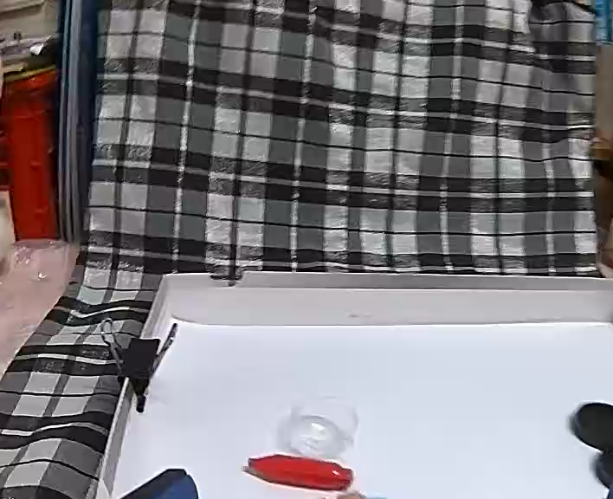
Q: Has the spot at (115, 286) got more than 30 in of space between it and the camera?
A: No
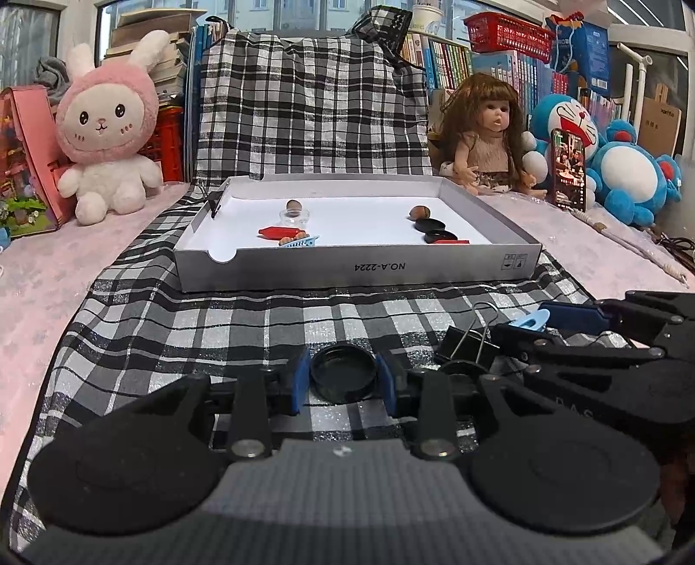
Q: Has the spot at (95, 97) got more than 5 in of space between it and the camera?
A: Yes
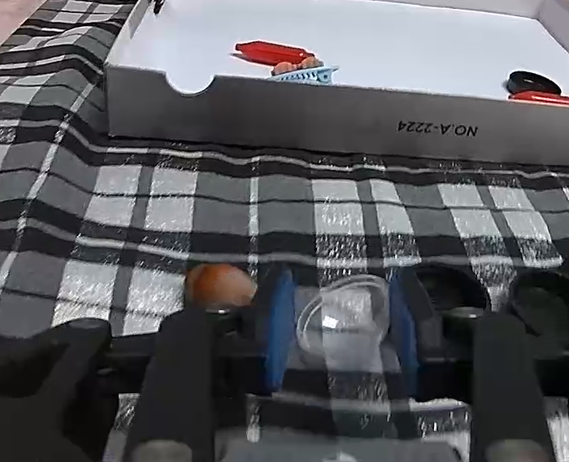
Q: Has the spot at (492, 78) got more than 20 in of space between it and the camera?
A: No
